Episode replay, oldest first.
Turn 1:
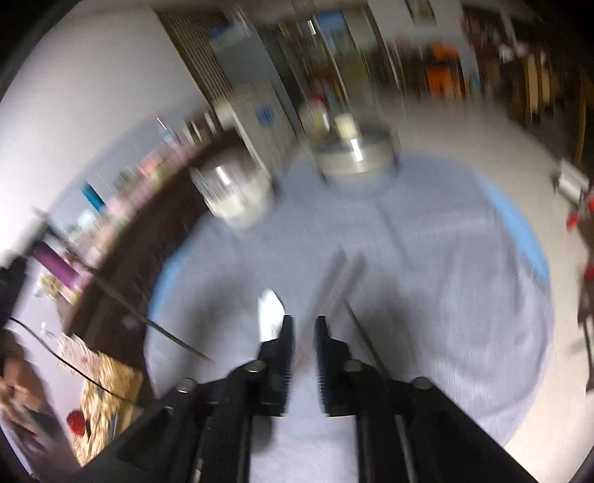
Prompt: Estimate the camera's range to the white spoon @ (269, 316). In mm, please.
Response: 379

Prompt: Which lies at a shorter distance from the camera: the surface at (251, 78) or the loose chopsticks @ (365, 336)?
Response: loose chopsticks @ (365, 336)

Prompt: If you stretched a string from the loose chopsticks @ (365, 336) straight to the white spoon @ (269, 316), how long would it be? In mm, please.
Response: 165

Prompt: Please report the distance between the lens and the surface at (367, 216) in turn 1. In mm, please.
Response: 443

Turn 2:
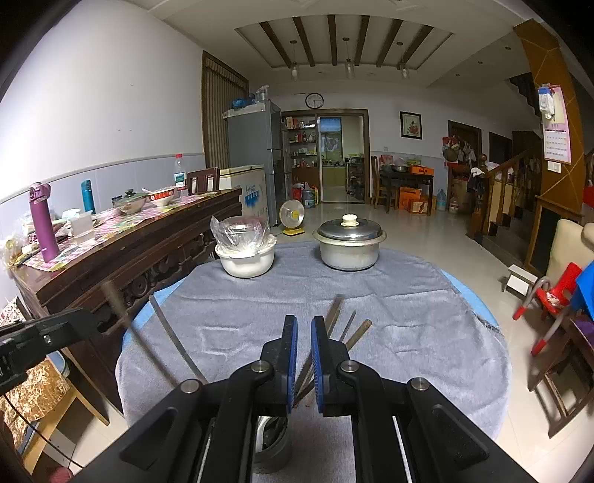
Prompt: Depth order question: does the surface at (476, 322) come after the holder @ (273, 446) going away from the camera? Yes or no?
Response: Yes.

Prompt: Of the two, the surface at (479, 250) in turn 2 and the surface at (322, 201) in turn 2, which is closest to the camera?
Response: surface at (479, 250) in turn 2

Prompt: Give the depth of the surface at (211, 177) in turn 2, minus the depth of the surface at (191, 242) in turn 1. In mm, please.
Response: 757

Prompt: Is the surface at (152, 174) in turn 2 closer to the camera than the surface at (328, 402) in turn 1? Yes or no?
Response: No.

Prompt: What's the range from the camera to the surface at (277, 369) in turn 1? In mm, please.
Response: 83

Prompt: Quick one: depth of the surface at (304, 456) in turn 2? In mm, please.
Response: 207

